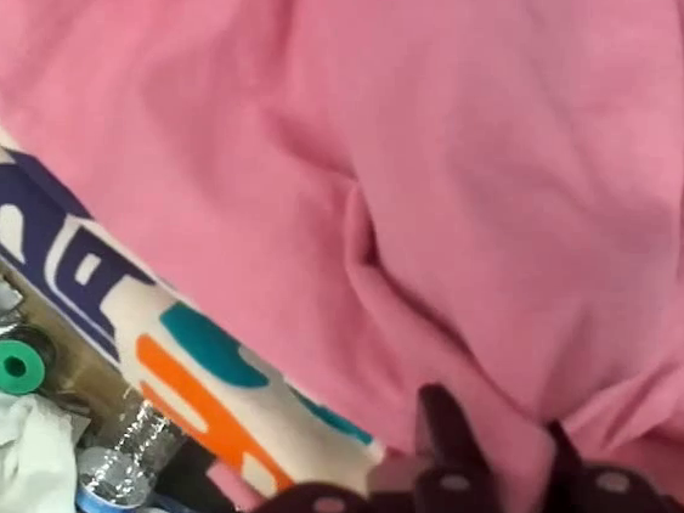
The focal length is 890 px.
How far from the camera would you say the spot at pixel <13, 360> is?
It's about 28.8in away.
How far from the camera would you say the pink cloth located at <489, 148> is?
It's about 6.5in away.
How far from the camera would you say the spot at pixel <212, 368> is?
It's about 7.1in away.
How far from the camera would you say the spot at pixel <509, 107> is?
It's about 6.5in away.
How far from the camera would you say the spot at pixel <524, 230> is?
It's about 6.4in away.
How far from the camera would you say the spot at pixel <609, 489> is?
It's about 4.9in away.
